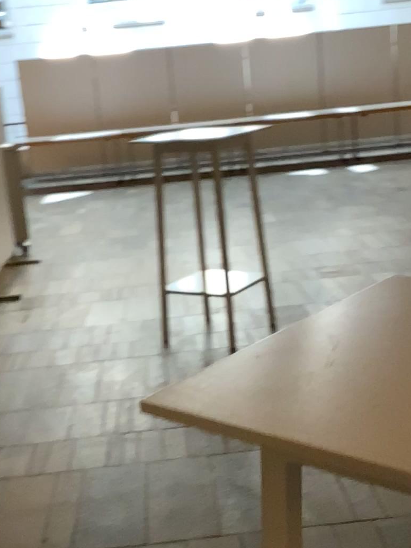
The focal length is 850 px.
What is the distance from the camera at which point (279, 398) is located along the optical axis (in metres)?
0.93

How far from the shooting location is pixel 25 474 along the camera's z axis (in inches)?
135

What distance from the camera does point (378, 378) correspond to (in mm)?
953

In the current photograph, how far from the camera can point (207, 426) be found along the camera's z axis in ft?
3.03

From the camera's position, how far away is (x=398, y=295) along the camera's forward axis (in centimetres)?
126

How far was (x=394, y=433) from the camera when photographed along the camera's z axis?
81 cm

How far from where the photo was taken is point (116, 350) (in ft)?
15.6

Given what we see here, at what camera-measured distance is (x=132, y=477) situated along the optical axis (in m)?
3.30
